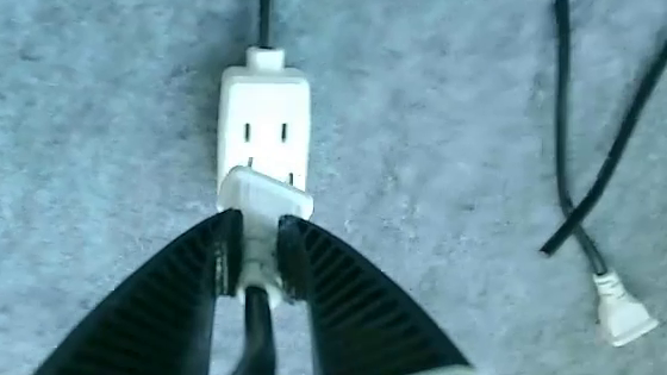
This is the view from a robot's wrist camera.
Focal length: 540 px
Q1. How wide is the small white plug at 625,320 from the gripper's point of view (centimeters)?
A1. I'd say 2.0 cm.

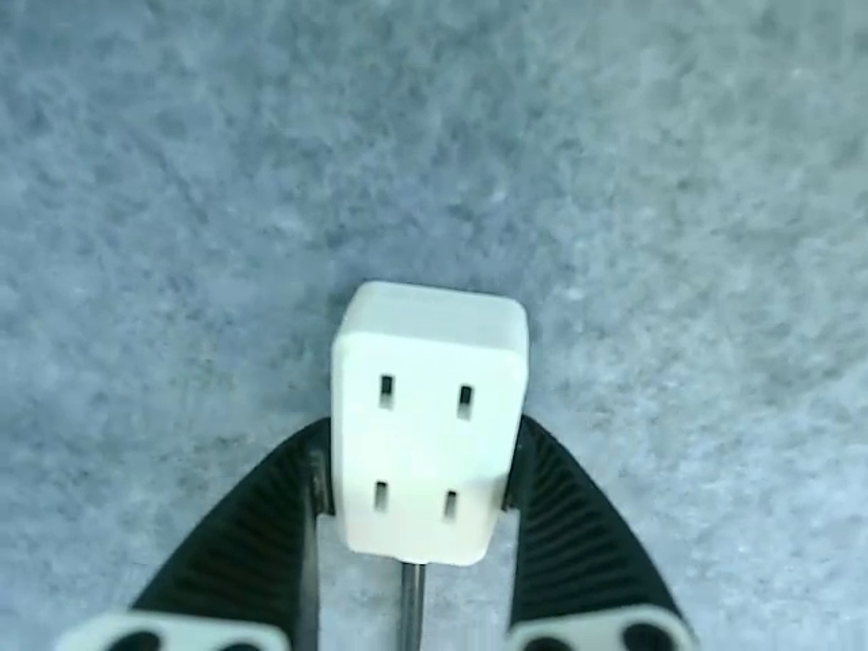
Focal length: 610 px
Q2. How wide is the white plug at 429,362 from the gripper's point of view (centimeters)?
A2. I'd say 3.0 cm.

